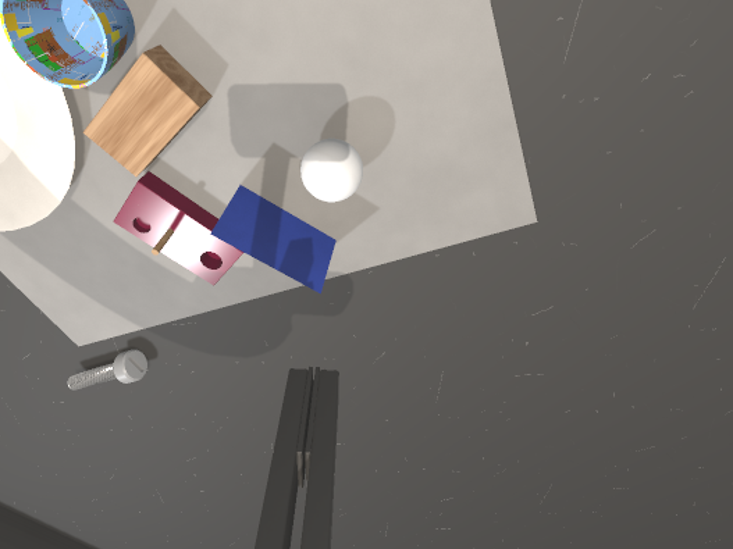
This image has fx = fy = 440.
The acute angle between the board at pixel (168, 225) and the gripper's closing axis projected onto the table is 39 degrees.
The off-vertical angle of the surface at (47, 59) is 8 degrees.
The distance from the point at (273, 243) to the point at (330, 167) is 72 mm.
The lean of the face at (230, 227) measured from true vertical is 10 degrees.
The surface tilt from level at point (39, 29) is 80 degrees.
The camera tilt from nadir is 39 degrees.
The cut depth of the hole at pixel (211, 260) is 13 mm.
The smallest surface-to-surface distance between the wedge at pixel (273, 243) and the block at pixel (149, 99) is 53 mm.
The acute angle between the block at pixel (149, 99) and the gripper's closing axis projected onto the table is 43 degrees.
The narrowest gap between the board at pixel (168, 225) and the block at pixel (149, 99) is 7 mm.
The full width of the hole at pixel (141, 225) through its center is 14 mm.
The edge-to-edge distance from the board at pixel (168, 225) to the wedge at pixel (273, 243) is 27 mm.
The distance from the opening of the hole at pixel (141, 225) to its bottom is 6 mm.
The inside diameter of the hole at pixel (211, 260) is 17 mm.
